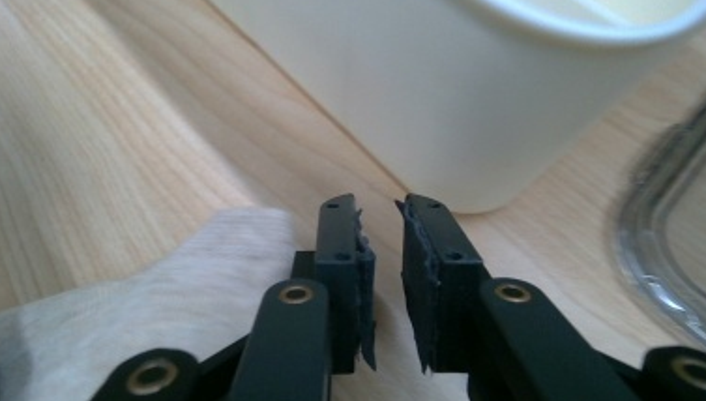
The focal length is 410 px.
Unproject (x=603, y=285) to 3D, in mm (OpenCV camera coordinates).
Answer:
(79, 27, 129)

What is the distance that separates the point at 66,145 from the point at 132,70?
40mm

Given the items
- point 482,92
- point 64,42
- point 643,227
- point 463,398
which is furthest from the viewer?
point 64,42

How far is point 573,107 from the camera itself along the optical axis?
8.9 cm

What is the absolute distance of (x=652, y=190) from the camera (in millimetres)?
144

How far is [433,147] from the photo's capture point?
0.112 meters

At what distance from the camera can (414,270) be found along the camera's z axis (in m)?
0.081

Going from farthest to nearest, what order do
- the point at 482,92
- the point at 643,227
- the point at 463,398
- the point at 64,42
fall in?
the point at 64,42, the point at 643,227, the point at 463,398, the point at 482,92

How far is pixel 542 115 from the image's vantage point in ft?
0.293

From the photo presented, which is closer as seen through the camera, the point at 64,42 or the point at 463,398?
the point at 463,398

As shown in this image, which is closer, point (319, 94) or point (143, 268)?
point (143, 268)

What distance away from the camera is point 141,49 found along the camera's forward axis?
16.4 cm

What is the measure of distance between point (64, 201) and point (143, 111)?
0.042 meters

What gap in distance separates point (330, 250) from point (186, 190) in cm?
8.3

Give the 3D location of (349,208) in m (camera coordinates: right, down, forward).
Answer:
(-0.001, 0.002, 0.084)

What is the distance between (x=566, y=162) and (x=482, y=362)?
4.49 inches

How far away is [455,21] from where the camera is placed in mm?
78

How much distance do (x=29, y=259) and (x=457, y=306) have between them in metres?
0.123

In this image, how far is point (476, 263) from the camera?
0.065m

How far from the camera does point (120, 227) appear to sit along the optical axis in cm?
12.4

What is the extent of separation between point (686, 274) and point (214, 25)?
0.198m

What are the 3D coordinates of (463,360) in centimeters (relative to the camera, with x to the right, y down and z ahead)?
(1.9, 2.7, 7.0)

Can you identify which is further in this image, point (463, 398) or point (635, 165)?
point (635, 165)
